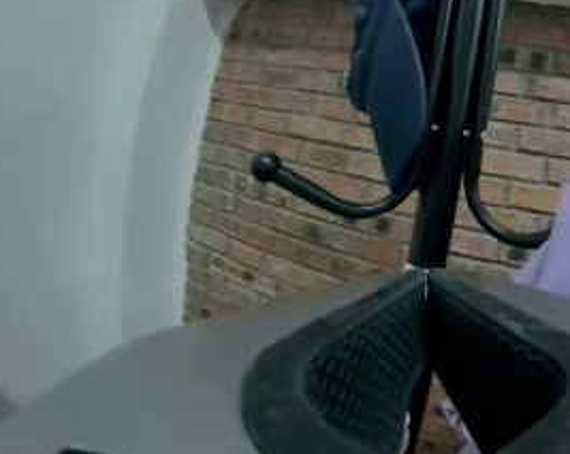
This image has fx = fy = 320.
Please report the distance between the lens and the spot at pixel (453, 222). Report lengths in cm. roughly 23.0 centimetres
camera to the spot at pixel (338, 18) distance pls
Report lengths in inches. roughly 26.3 inches
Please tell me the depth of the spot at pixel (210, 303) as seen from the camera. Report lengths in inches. roughly 40.1 inches
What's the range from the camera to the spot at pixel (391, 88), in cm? roughly 19.9 centimetres
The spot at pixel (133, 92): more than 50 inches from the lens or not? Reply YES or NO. NO
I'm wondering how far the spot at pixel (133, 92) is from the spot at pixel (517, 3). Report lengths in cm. roughly 94.4 centimetres
